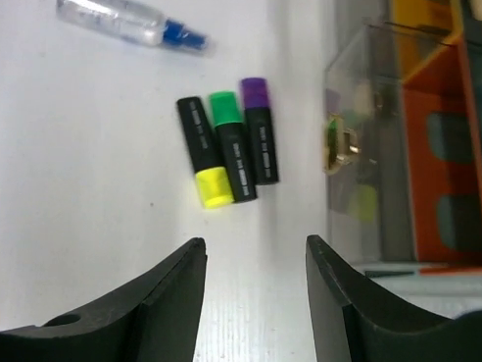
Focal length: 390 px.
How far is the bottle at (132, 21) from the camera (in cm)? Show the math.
Physical size ≈ 3.5 cm
Edge pixels: (126, 41), (138, 3)
Size in the image = √((138 - 126)² + (41 - 3)²) = 40 px
Depth = focal length × physical size / size in the image = 390 × 3.5 / 40 = 34.1 cm
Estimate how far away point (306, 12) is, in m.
0.428
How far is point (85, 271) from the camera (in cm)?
30.2
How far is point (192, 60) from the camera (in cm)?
37.3
